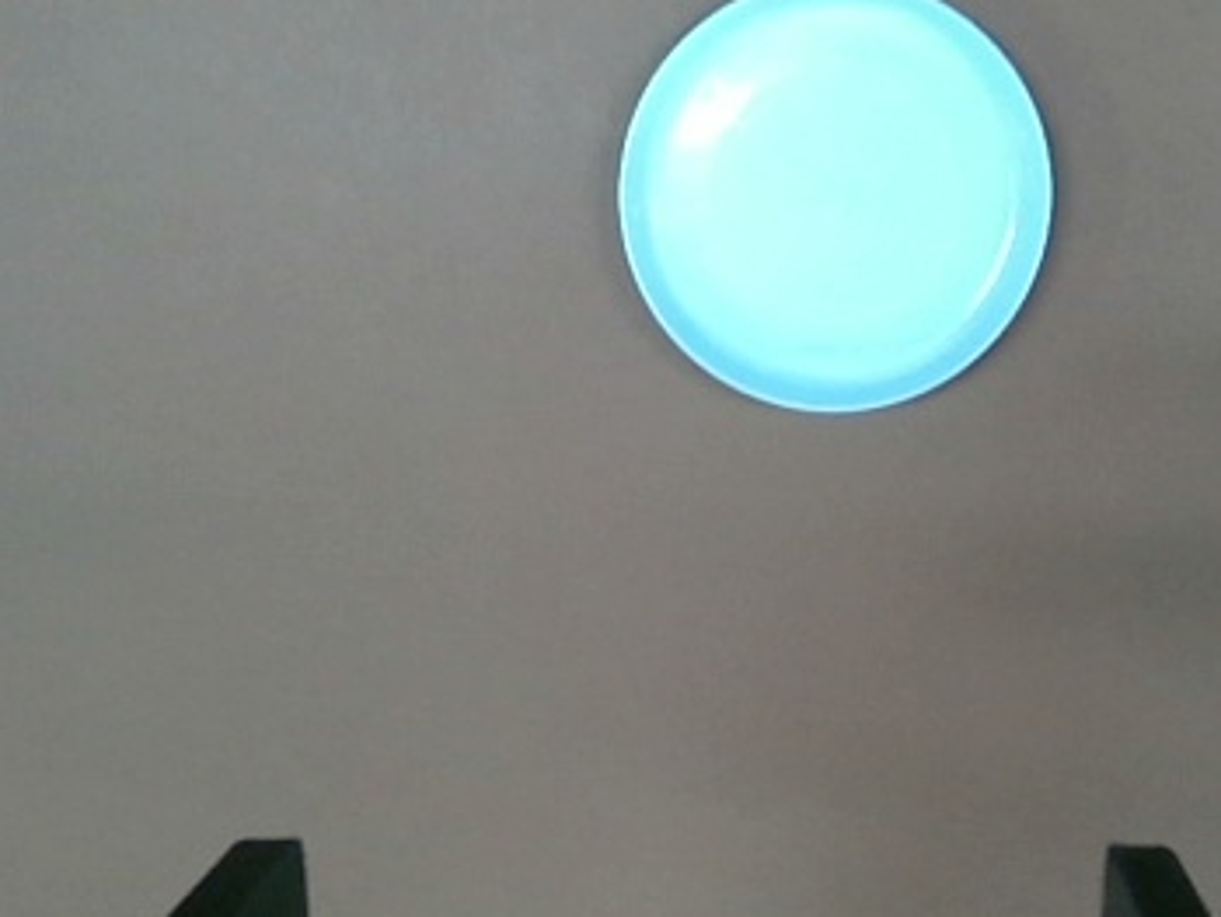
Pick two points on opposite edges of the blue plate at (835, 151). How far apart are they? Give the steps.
True size ≈ 18.6 cm
Edges: (619, 193), (1051, 193)
Size in the image = 1051 - 619 = 432 px
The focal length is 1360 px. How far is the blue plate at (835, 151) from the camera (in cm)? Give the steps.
Depth = focal length · true size / size in the image = 1360 · 18.6 / 432 = 58.6 cm
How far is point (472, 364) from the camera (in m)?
0.620
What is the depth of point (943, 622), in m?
0.627
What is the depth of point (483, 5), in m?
0.595
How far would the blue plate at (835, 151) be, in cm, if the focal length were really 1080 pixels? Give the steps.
Depth = focal length · true size / size in the image = 1080 · 18.6 / 432 = 46.5 cm
